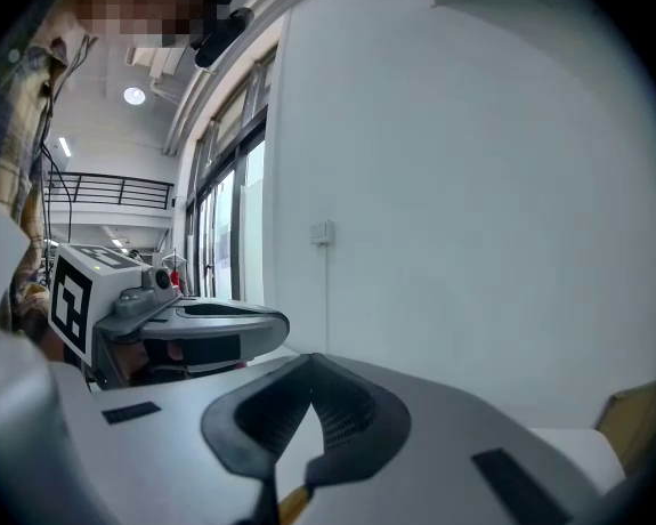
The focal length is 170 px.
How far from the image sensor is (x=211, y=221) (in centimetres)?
209.5

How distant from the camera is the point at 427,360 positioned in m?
0.434

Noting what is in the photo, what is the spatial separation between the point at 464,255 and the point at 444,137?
14.12 inches

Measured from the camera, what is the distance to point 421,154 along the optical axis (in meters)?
0.455

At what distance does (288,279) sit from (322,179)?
453mm

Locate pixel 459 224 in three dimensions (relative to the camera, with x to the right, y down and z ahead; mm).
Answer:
(358, -105, 408)

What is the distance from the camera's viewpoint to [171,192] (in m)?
3.301

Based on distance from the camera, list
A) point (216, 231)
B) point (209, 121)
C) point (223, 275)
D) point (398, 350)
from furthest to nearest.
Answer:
point (209, 121) > point (216, 231) > point (223, 275) > point (398, 350)

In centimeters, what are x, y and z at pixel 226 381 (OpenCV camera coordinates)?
(-4.5, 5.4, 6.1)

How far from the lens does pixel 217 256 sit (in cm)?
197.3

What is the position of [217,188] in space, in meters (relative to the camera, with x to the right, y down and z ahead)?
(-1.581, -1.079, 2.107)

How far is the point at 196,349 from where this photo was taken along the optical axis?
84mm

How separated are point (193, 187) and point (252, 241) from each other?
2.916 meters

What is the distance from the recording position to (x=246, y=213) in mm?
1618

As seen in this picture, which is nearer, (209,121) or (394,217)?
(394,217)

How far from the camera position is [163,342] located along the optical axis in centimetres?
7.4

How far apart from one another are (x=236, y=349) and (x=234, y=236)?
1.805 m

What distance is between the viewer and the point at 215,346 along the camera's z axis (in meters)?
0.090

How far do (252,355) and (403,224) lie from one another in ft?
1.690

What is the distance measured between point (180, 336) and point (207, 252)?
2.558 metres

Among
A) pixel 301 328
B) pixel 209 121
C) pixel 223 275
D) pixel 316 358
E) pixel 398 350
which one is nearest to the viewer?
pixel 316 358

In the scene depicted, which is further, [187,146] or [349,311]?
[187,146]

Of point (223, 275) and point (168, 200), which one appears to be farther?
point (168, 200)
